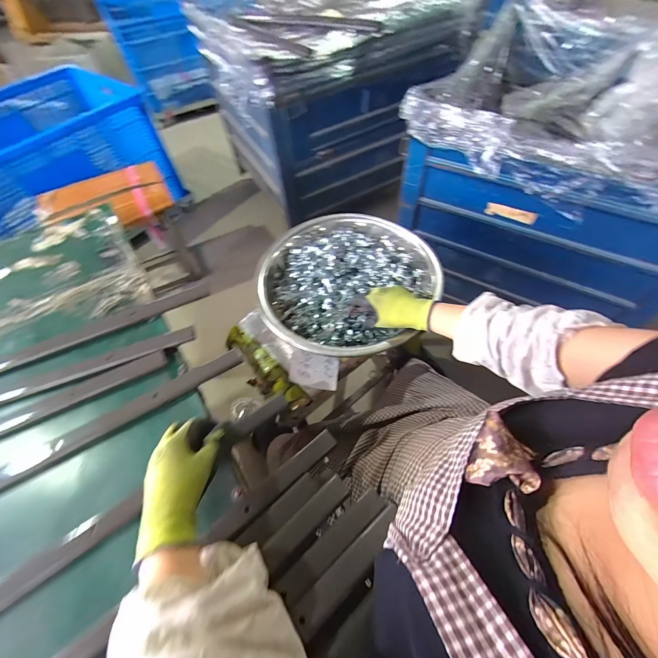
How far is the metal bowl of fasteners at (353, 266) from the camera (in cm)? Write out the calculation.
Endpoints: (256, 289), (444, 289)
Physical span ≈ 41.1 cm
Span in the image = 444 − 256 = 188 px
Focal length ≈ 300 px
Depth = focal length × physical span ÷ span in the image = 300 × 41.1 ÷ 188 = 65.6 cm
